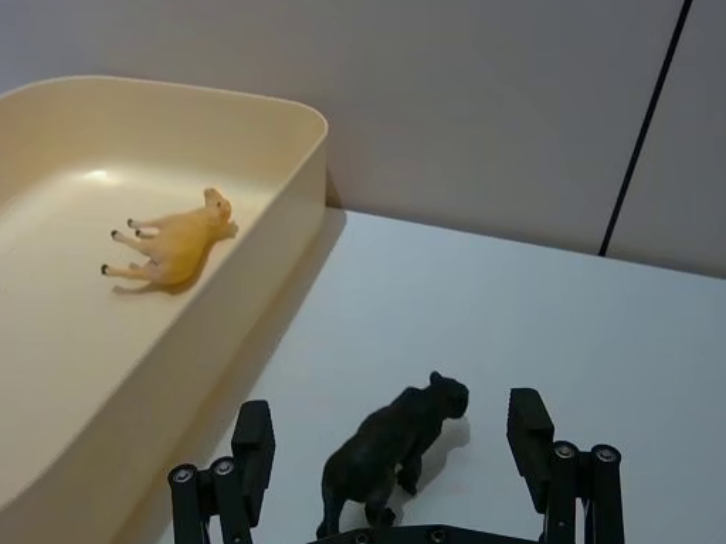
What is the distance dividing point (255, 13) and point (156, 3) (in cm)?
7.6

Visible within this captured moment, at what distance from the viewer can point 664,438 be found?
277 millimetres

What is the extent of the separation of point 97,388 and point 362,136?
24.2 centimetres

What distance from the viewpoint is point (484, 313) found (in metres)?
0.354

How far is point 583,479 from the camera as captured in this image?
0.144m

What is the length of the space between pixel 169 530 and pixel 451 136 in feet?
0.960

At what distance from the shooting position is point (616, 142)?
0.353 metres

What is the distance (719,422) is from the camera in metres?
0.285

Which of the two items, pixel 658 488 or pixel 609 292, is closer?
pixel 658 488

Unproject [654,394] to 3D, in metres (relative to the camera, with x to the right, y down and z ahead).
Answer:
(0.161, 0.068, 0.301)

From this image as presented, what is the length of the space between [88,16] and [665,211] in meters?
0.433

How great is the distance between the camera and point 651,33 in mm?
311

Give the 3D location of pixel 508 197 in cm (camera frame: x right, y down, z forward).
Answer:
(10.5, -5.3, 40.2)

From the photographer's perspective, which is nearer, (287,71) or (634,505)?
(634,505)

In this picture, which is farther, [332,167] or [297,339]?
[332,167]

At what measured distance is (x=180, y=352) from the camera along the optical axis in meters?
0.244

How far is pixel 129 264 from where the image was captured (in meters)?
0.394
